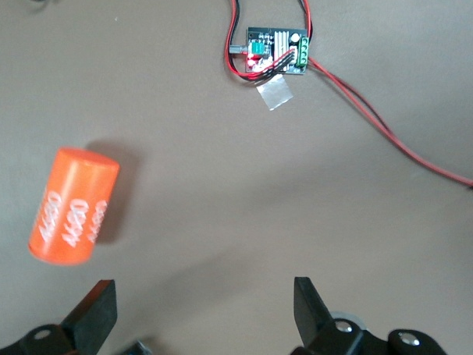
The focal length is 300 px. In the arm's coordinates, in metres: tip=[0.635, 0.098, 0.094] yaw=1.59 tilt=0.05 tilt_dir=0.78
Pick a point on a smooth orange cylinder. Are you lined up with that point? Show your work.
Smooth orange cylinder: at (81, 179)
Where the gripper would land: (210, 227)
Error right in the picture ≈ -0.091 m
Error up in the picture ≈ 0.051 m
Picture right, in the arm's axes = (cos(yaw), sin(yaw)) = (cos(1.59), sin(1.59)) = (-0.019, 1.000)
Picture up, in the arm's axes = (-sin(yaw), cos(yaw)) = (-1.000, -0.019)
Move = error right × picture right + error up × picture up = -0.091 × (-0.019, 1.000) + 0.051 × (-1.000, -0.019) = (-0.049, -0.092) m
Goal = tip + move = (0.635, 0.098) + (-0.049, -0.092) = (0.586, 0.006) m
Length of the move = √((-0.049)² + (-0.092)²) = 0.104 m
Lined up (within 0.02 m)? 0.104 ≥ 0.02, so no
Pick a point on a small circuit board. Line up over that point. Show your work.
Small circuit board: at (268, 43)
Where the gripper would land: (210, 227)
Error right in the picture ≈ 0.052 m
Error up in the picture ≈ 0.153 m
Picture right, in the arm's axes = (cos(yaw), sin(yaw)) = (cos(1.59), sin(1.59)) = (-0.019, 1.000)
Picture up, in the arm's axes = (-sin(yaw), cos(yaw)) = (-1.000, -0.019)
Move = error right × picture right + error up × picture up = 0.052 × (-0.019, 1.000) + 0.153 × (-1.000, -0.019) = (-0.154, 0.049) m
Goal = tip + move = (0.635, 0.098) + (-0.154, 0.049) = (0.481, 0.147) m
Length of the move = √((-0.154)² + 0.049²) = 0.162 m
Already lined up (within 0.02 m)? 0.162 ≥ 0.02, so no
